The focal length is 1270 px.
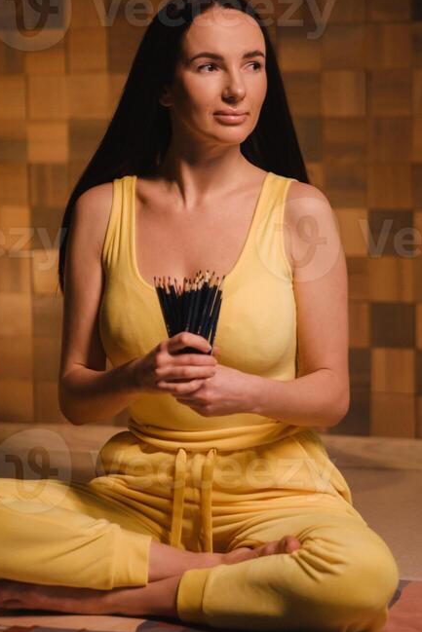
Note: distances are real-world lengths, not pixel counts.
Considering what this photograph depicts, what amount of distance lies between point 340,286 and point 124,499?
1.90ft

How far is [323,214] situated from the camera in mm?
2425

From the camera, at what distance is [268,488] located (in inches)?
94.4

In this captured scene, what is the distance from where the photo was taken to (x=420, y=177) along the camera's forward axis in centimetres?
345

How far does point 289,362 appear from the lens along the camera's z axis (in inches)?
95.2

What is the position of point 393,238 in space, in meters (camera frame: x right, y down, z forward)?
(0.50, -0.21, 3.50)

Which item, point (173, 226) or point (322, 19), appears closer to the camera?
point (173, 226)

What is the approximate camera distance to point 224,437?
7.85ft

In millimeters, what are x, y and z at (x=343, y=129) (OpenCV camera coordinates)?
(366, -516, 3496)

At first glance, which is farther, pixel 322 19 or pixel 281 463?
pixel 322 19

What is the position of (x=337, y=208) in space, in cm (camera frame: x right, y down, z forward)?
(35, -30, 352)

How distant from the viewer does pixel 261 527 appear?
7.67ft

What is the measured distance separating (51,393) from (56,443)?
15 cm

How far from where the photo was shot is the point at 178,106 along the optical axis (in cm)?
239

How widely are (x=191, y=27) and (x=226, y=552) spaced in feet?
3.22

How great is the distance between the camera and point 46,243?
3.73 metres

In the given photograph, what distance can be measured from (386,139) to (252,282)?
1.25 m

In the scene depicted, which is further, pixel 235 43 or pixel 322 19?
pixel 322 19

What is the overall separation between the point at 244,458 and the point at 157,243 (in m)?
0.44

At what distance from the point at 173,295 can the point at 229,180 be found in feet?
1.10

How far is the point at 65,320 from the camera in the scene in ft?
8.20
